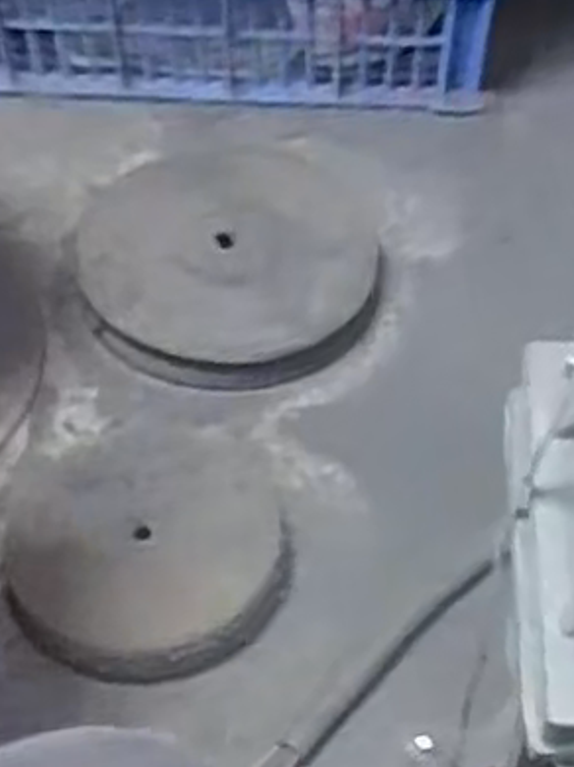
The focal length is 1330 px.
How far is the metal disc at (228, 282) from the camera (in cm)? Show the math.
Opposite edges: (73, 266), (383, 266)
Actual span ≈ 30.0 cm
Span in pixels = 383 - 73 = 310 px
Distance from the camera = focal length × actual span / span in pixels = 1330 × 30.0 / 310 = 128.7 cm
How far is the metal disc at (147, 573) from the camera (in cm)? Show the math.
Opposite edges: (1, 560), (291, 560)
Actual span ≈ 24.0 cm
Span in pixels = 291 - 1 = 290 px
Distance from the camera = focal length × actual span / span in pixels = 1330 × 24.0 / 290 = 110.1 cm
